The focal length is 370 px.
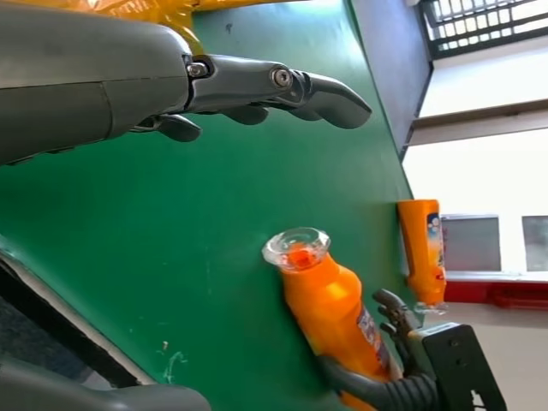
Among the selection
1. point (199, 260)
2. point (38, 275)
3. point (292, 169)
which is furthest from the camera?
point (292, 169)

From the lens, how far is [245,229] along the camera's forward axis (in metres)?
0.310

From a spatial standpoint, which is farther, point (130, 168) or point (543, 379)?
point (543, 379)

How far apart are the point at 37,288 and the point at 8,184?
0.053m

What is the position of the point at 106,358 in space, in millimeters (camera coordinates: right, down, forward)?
(-96, 88, 206)

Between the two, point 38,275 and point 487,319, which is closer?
point 38,275

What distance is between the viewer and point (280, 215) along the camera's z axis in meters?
0.351

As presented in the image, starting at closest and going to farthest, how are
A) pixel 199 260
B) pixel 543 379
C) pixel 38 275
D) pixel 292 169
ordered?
pixel 38 275, pixel 199 260, pixel 292 169, pixel 543 379

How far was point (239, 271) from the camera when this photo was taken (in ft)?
0.982

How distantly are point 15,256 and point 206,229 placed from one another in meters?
0.129

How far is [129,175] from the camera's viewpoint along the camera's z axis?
222 mm

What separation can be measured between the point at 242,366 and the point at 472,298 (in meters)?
1.003

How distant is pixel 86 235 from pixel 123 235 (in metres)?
0.024

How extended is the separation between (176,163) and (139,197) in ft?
0.129

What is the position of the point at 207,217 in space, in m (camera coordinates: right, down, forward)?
(-0.050, 0.009, 0.275)

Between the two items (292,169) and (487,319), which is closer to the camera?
(292,169)

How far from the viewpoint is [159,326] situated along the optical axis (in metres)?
0.232

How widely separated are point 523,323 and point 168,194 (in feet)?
3.694

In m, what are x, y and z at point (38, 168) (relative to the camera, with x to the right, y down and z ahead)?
(-0.119, -0.019, 0.178)

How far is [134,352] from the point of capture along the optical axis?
0.216 m

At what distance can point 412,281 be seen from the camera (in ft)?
1.918

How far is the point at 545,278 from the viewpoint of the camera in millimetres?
1052

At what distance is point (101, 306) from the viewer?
0.659ft
